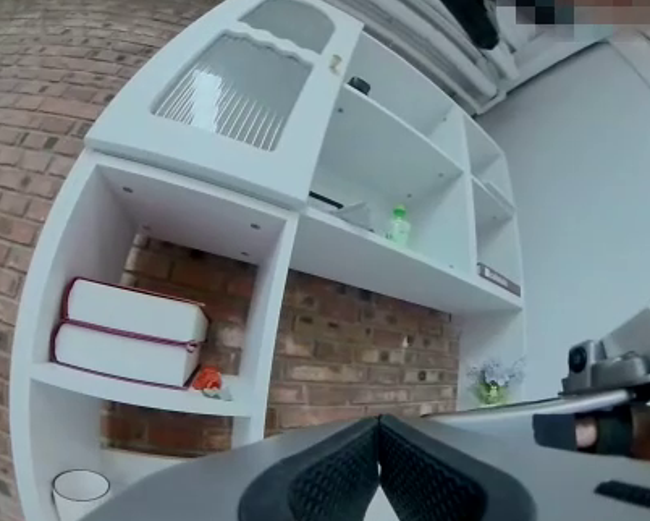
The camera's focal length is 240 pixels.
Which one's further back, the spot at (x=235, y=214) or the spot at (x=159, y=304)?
spot at (x=235, y=214)

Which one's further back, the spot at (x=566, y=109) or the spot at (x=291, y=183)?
spot at (x=566, y=109)

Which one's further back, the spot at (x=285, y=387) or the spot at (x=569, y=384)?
spot at (x=285, y=387)

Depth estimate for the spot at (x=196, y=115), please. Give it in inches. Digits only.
12.0

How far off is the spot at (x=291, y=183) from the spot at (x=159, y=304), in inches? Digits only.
8.7

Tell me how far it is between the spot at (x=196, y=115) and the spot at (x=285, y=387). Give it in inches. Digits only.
22.0

